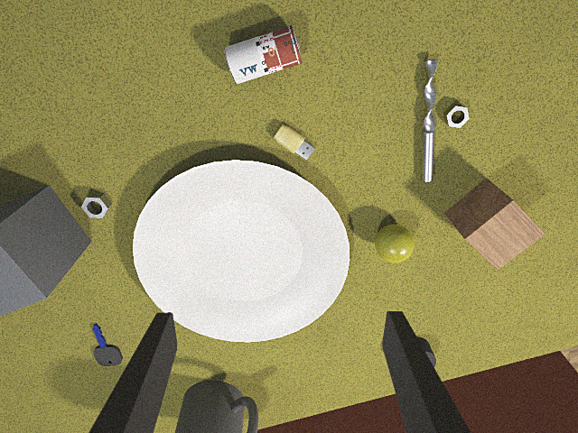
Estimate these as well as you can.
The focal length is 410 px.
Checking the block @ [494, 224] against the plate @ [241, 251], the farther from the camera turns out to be the plate.
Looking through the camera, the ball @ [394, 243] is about 13.6 in away.
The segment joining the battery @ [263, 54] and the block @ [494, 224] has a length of 8.6 in.
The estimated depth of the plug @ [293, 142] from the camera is 12.9 in.
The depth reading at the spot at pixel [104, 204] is 13.6 in.
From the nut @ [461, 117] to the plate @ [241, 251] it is 8.6 in.
